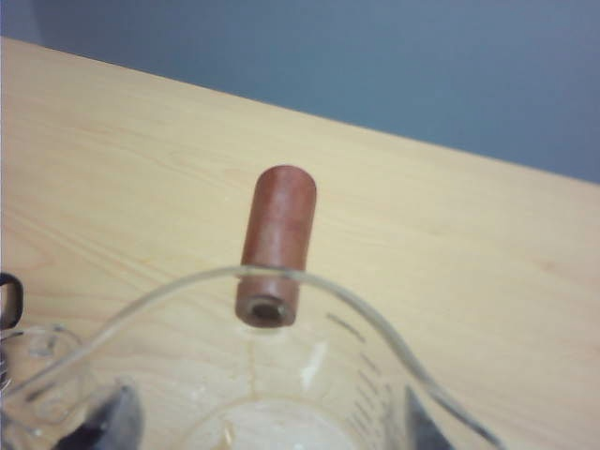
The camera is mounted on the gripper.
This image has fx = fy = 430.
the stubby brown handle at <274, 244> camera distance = 10 centimeters
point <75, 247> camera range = 32 centimeters
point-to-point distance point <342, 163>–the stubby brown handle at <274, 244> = 38 centimeters
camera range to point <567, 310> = 32 centimeters
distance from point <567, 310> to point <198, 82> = 54 centimeters
